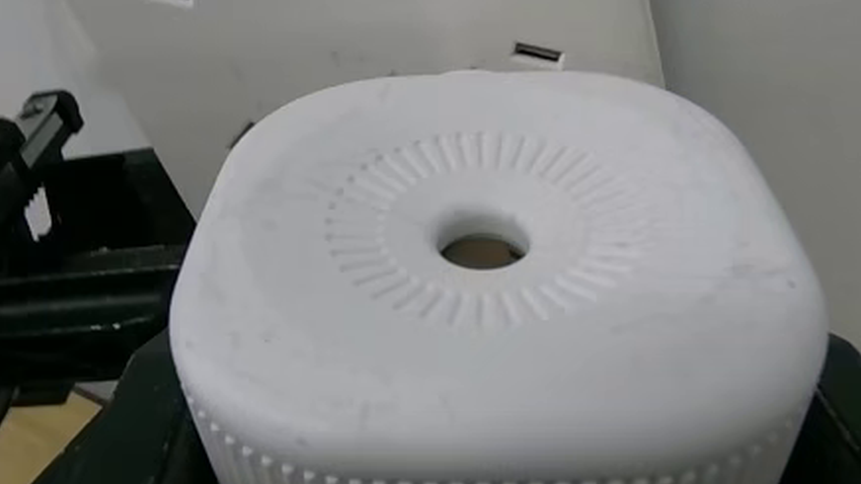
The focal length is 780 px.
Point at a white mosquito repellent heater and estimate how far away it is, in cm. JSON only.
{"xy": [500, 328], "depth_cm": 6.4}
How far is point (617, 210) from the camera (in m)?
0.075
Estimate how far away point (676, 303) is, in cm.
6.4
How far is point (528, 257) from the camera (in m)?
0.072
